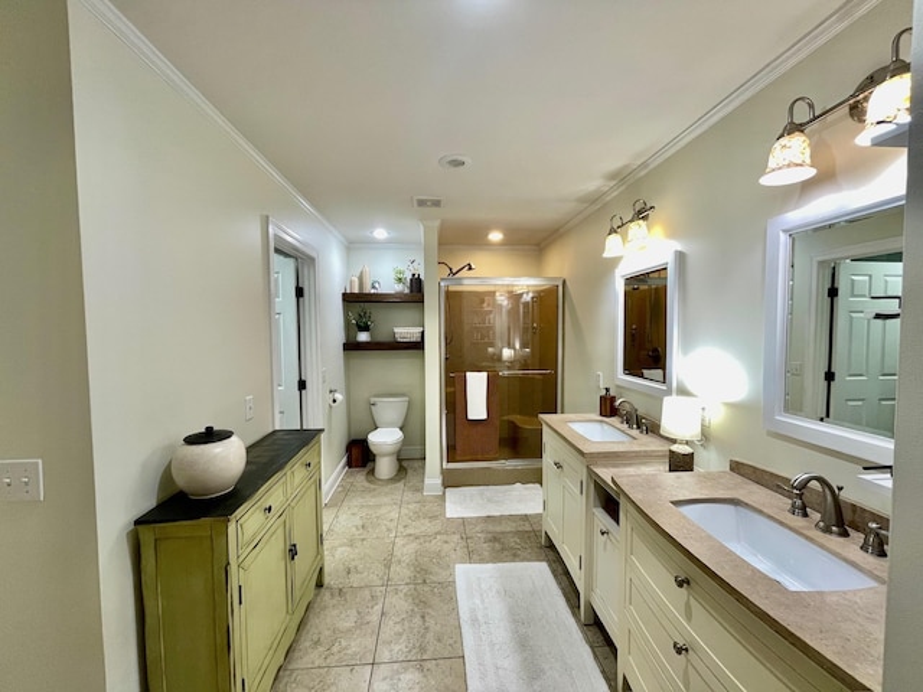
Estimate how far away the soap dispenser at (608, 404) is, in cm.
268.2
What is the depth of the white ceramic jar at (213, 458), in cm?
132.4
